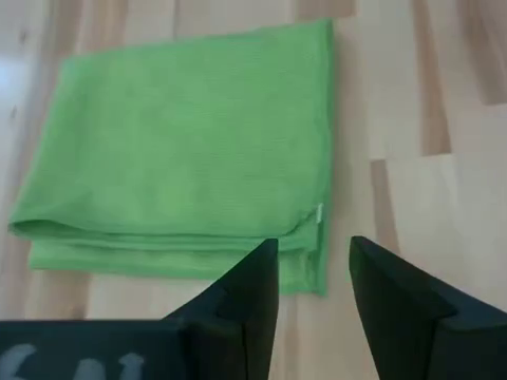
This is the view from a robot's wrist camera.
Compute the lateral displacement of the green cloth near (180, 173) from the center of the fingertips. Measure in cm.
7.6 cm left.
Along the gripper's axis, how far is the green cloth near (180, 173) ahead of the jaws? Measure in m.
0.116 m.
